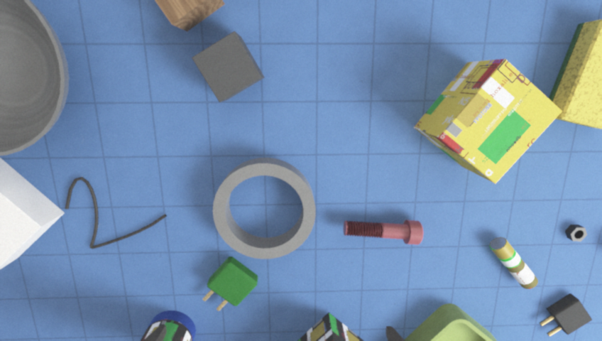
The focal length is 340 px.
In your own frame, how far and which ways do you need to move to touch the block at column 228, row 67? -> I'd say 4.7 cm to the left, 11.8 cm up and 16.0 cm forward.
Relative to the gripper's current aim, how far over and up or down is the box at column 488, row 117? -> Needs 16.4 cm to the right and 7.8 cm up to point at the box at column 488, row 117.
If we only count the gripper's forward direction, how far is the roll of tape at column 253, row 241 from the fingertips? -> Something like 18.5 cm.
